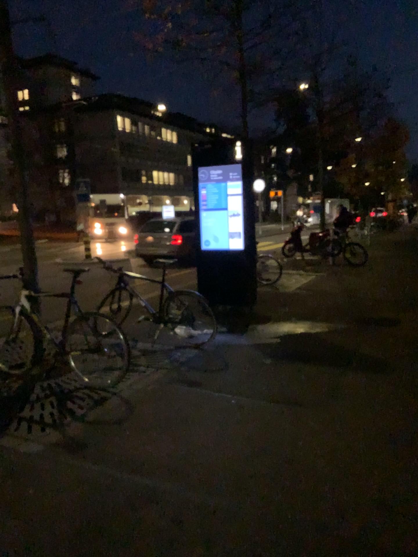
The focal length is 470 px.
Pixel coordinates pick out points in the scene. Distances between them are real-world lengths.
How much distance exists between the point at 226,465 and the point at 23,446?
1.32 meters

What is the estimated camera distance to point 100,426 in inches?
129

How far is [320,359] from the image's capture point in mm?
4684

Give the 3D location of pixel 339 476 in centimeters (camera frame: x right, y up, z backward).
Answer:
(74, -115, -263)

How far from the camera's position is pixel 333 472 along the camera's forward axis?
268 cm

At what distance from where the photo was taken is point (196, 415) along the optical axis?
11.3 ft

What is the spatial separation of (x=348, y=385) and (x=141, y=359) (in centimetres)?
205

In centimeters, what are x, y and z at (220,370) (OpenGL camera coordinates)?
(11, -92, -441)

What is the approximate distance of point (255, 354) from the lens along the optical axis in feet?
15.9

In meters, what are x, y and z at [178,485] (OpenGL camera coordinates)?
(-0.16, -1.17, -2.57)

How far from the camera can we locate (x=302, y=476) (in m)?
2.64

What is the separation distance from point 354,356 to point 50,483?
126 inches

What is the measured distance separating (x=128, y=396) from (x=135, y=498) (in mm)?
1412

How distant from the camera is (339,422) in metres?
3.30

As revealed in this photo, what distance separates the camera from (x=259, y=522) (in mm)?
2260

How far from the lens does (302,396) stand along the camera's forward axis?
12.4 ft
